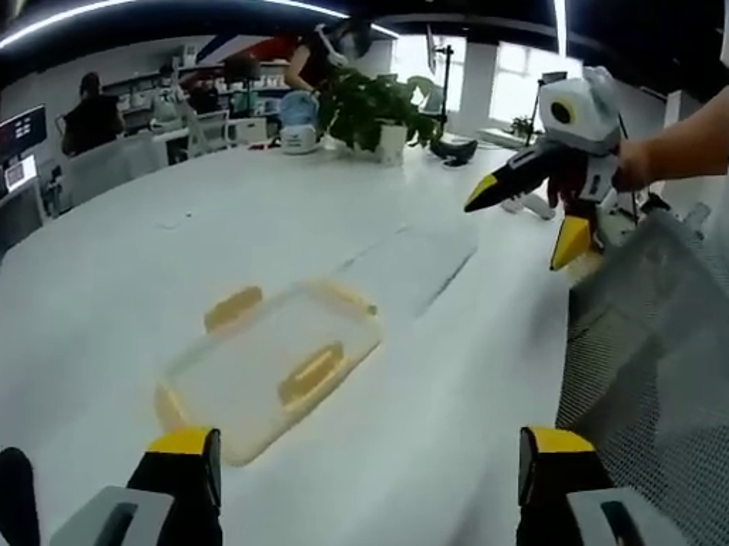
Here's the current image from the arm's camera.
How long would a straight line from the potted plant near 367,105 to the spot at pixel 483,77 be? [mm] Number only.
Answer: 5574
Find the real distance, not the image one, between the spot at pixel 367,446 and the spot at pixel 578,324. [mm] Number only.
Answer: 289
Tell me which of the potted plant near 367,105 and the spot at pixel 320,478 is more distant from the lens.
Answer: potted plant near 367,105
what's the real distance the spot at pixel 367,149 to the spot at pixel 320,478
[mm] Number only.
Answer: 829
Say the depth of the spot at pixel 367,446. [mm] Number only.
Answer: 172
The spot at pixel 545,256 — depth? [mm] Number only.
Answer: 415
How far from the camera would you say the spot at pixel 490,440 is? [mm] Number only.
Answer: 173
